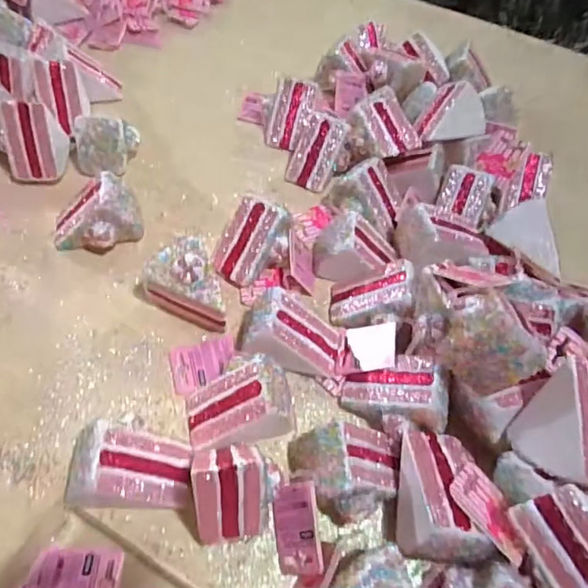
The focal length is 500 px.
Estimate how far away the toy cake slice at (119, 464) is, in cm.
37.2
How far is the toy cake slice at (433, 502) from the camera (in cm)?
37.1
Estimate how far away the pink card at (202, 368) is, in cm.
45.5
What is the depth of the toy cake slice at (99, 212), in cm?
50.6
